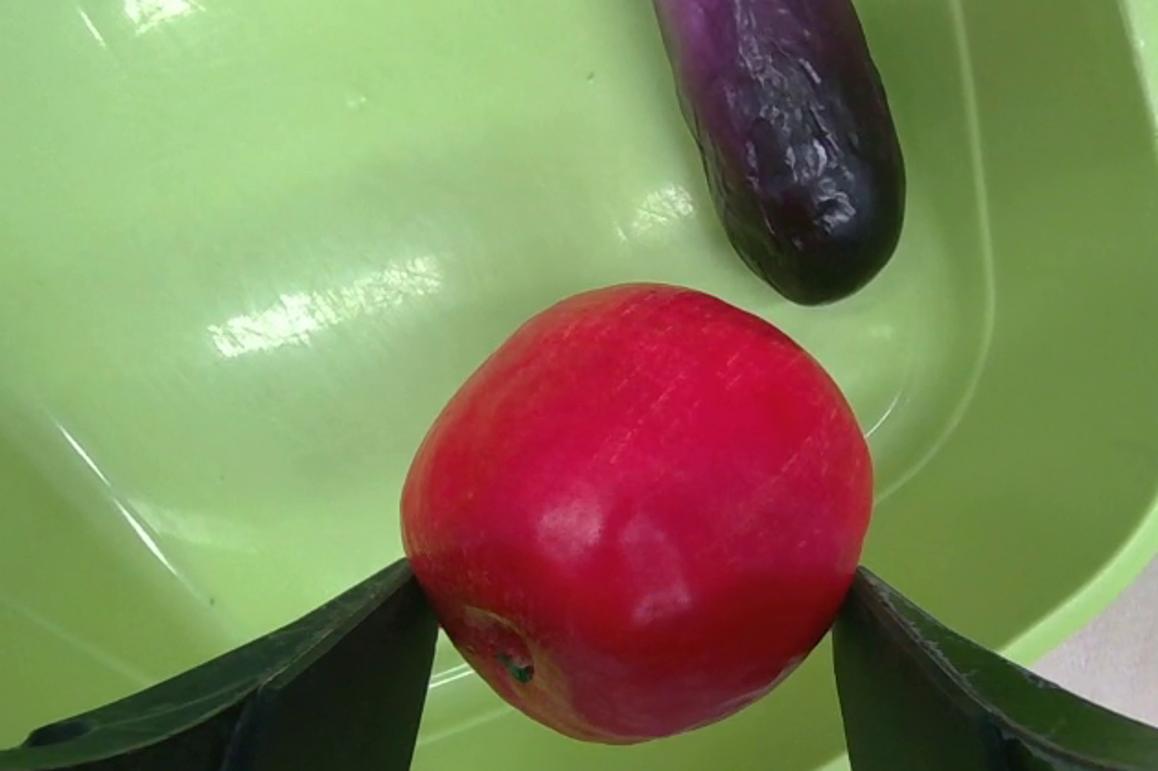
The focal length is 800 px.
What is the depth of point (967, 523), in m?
0.201
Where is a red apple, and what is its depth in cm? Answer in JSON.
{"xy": [634, 506], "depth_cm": 10.8}
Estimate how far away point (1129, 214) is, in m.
0.156
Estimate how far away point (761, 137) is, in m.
0.173
